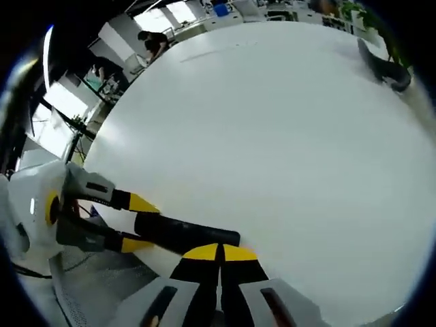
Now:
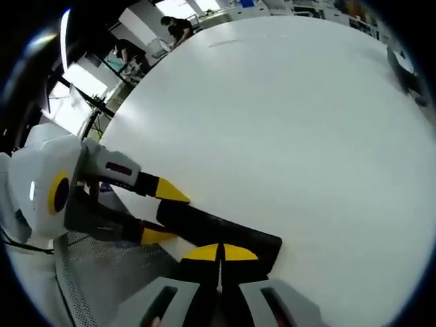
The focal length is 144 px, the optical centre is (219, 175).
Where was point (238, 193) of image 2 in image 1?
[201, 198]
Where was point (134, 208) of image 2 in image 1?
[113, 221]
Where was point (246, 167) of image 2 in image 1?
[207, 174]
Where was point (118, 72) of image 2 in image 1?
[97, 91]
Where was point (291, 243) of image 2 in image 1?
[255, 241]
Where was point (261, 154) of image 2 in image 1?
[219, 160]
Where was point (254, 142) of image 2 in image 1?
[213, 150]
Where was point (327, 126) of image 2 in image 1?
[284, 123]
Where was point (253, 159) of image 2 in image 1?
[213, 165]
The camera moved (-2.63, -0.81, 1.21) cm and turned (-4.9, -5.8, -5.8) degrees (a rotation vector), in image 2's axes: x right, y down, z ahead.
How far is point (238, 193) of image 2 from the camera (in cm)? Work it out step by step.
Same point in image 1: (201, 198)
Lens distortion: small
With the camera's turn undone = (201, 198) rotated by (4.9, 5.8, 5.8) degrees = (214, 184)
Parallax in x = 214 - 238 = -24 px
Pixels from centre = 214 - 219 = -5 px
Depth = (focal length * move right - pixels from centre * move ahead) / parallax = (144 * (-2.63) - (-5) * 1.21) / (-24) = (-378.72 - (-6.05)) / (-24) = -372.67 / (-24) = 15.5 cm
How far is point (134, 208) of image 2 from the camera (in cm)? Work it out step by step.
Same point in image 1: (113, 221)
Lens distortion: too large to triangulate
Depth ~ 21.6 cm
